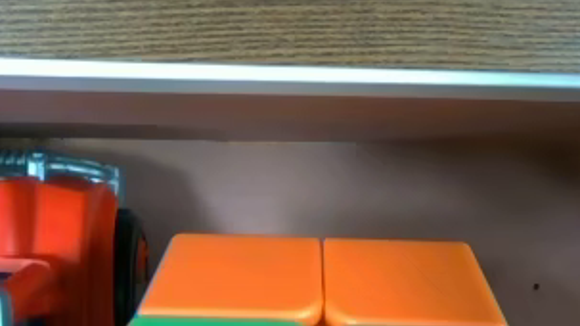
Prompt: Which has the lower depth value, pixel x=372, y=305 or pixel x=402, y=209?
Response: pixel x=372, y=305

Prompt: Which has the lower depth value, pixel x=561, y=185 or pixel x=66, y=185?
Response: pixel x=66, y=185

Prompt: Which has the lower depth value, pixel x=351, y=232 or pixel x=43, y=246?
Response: pixel x=43, y=246

